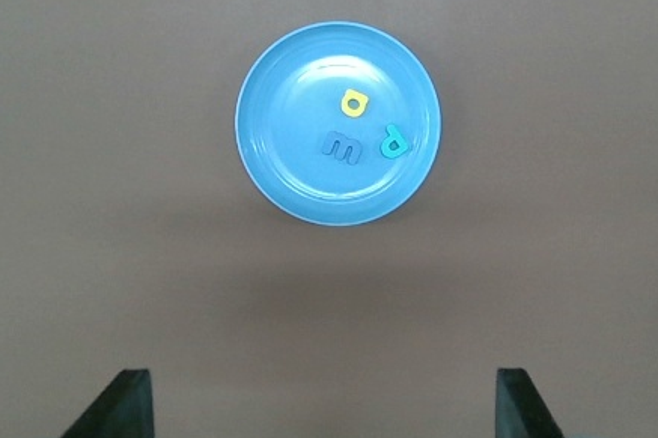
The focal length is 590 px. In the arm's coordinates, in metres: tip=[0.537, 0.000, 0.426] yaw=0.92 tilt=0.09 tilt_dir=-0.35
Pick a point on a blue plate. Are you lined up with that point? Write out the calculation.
Blue plate: at (294, 169)
Going straight down, the gripper lands at: (340, 149)
Offset right in the picture ≈ -0.047 m
Offset up in the picture ≈ -0.019 m
Picture right, in the arm's axes = (cos(yaw), sin(yaw)) = (cos(0.92), sin(0.92)) = (0.606, 0.796)
Picture up, in the arm's axes = (-sin(yaw), cos(yaw)) = (-0.796, 0.606)
Move = offset right × picture right + offset up × picture up = -0.047 × (0.606, 0.796) + (-0.019) × (-0.796, 0.606) = (-0.013, -0.049) m
Goal = tip + move = (0.537, 0.000) + (-0.013, -0.049) = (0.524, -0.049) m
Distance to move = √((-0.013)² + (-0.049)²) = 0.051 m
Lined up (within 0.02 m)? 0.051 ≥ 0.02, so no
